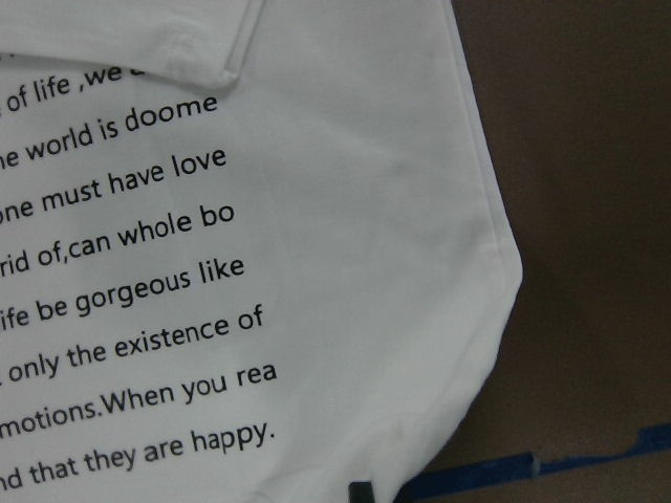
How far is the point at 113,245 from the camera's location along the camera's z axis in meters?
0.199

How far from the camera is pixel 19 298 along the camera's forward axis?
7.96 inches

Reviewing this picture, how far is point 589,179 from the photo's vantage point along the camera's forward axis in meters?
0.186

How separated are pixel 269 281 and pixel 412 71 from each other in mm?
100

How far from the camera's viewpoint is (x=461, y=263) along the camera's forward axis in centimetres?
18.8

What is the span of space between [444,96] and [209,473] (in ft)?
0.580

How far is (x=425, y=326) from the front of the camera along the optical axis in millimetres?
188

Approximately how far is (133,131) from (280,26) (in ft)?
0.240

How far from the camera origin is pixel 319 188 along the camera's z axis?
7.57 inches

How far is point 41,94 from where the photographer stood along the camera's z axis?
20.2cm

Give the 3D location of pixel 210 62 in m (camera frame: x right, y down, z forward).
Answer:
(-0.051, -0.075, 0.194)

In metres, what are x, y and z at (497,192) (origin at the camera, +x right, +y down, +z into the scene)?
(0.062, -0.022, 0.188)

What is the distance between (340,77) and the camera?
191 mm

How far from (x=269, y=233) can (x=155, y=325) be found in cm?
6.0

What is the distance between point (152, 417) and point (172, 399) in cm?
1.1

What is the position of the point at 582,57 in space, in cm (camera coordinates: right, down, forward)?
(9.4, -7.4, 18.6)

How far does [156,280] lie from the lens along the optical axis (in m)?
0.198
